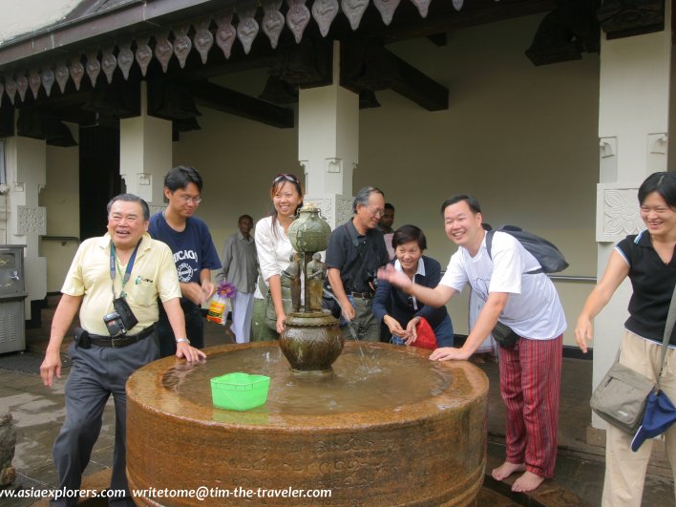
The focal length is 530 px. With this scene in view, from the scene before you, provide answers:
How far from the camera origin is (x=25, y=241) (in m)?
7.70

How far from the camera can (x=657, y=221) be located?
2275mm

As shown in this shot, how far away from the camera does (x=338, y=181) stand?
488cm

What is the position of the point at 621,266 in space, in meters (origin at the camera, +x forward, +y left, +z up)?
(2.41, -1.32, -0.06)

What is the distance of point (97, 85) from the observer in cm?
601

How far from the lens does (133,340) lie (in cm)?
278

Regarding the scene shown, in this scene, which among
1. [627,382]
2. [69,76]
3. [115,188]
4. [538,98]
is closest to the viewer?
[627,382]

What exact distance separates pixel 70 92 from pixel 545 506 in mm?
6824

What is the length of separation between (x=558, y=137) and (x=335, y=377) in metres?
4.99

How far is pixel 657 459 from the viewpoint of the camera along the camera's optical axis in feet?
11.2

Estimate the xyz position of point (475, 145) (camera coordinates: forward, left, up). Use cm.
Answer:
(683, -181, 141)

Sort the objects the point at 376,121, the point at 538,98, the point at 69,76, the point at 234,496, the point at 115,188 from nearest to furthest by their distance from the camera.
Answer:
the point at 234,496 → the point at 69,76 → the point at 538,98 → the point at 376,121 → the point at 115,188

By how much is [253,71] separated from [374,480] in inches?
303

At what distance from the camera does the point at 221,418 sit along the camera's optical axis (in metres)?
1.81

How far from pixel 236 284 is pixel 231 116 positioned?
4.05 m

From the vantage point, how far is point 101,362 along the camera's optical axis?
8.92 feet

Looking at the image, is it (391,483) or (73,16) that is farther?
(73,16)

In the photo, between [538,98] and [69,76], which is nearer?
[69,76]

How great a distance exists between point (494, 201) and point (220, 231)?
4.90 metres

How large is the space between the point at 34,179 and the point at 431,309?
6.76 metres

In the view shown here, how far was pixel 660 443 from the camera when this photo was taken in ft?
11.5

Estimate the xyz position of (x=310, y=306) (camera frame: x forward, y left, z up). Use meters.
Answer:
(2.56, 0.13, -0.26)
